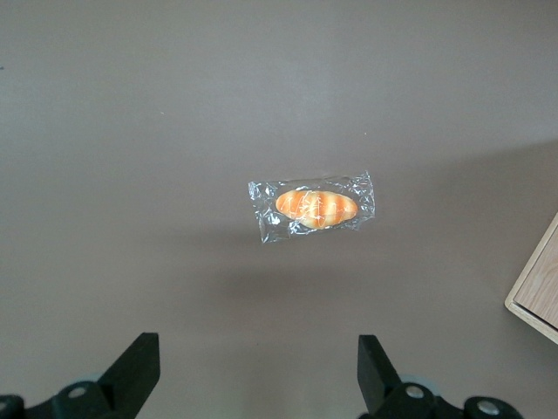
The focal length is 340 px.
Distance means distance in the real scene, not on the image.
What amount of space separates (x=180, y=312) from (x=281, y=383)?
218 mm

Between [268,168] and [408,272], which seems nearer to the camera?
[268,168]

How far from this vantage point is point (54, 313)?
1.872ft

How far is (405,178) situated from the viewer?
55.4cm

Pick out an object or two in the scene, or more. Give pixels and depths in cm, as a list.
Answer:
- box (540, 292): 53.4 cm

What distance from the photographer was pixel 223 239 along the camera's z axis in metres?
0.55

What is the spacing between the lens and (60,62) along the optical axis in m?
0.51

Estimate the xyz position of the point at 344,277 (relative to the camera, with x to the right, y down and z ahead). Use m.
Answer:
(0.107, 0.106, 0.569)

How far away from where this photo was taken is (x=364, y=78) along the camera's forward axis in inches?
20.63

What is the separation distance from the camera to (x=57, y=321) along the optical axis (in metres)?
0.57

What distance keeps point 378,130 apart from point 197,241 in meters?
0.34

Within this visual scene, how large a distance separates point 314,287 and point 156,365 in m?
0.44

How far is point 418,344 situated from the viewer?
0.60 metres

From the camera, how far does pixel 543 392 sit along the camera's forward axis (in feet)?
2.02

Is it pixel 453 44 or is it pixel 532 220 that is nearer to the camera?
pixel 453 44

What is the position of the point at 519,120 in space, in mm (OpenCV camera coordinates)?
(381, -151, 539)

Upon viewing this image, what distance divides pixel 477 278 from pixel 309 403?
369 mm
